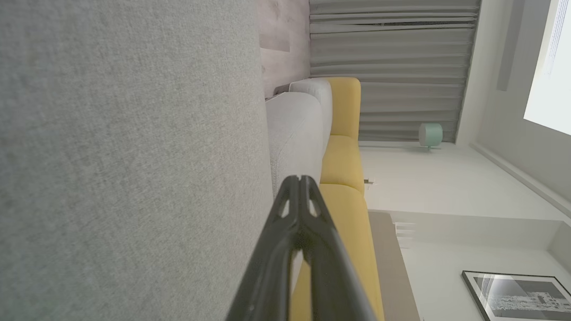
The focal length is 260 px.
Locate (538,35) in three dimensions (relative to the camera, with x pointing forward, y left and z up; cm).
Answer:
(233.7, -249.1, 123.6)

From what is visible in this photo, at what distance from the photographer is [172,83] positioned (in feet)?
0.537

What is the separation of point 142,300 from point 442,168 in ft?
10.147

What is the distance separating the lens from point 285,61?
2.079 meters

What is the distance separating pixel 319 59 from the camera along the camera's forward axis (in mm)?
3473

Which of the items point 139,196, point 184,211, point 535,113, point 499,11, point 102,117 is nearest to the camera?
point 102,117

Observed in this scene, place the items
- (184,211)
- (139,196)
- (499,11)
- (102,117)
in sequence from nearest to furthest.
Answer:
(102,117), (139,196), (184,211), (499,11)

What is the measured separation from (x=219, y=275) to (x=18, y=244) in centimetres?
15.8

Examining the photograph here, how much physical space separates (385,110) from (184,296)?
3740 mm

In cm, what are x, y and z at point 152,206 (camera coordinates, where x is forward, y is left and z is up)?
(15.0, 7.6, -2.6)

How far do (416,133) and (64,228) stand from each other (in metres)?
3.989

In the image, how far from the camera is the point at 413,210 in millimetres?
1971

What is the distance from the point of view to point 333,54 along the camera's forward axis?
3422 millimetres

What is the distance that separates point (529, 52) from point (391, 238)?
8.401ft

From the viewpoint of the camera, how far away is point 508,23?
2.807 metres

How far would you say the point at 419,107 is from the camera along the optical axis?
3.434 metres

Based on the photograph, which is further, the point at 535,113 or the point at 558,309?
the point at 535,113

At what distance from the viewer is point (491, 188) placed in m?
2.243

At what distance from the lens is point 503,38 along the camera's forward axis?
9.478ft

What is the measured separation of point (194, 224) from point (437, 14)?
3.875m

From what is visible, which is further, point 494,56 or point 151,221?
point 494,56

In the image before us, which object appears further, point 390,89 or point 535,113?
point 390,89

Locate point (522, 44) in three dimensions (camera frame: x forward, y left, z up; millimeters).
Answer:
(2562, -2529, 1248)
